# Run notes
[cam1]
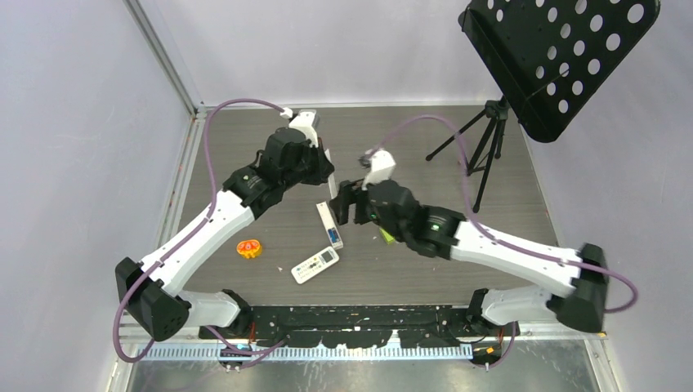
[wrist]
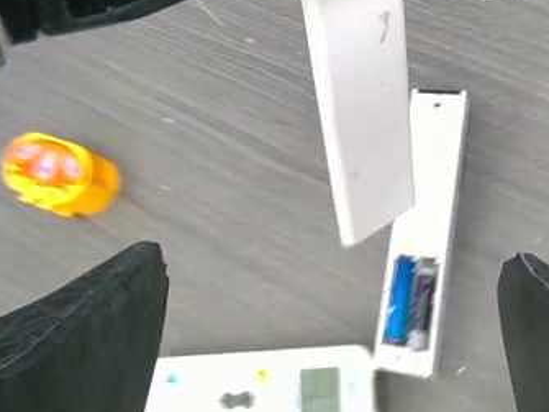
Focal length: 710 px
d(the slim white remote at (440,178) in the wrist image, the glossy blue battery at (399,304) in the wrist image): 7 cm
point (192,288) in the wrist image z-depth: 43 cm
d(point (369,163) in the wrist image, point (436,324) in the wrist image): 17 cm
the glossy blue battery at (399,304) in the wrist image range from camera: 36 cm
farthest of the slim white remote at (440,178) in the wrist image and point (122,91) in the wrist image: Point (122,91) in the wrist image
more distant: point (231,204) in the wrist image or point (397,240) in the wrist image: Point (231,204) in the wrist image
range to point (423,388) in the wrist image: 36 cm
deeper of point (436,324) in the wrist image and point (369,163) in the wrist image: Point (436,324) in the wrist image
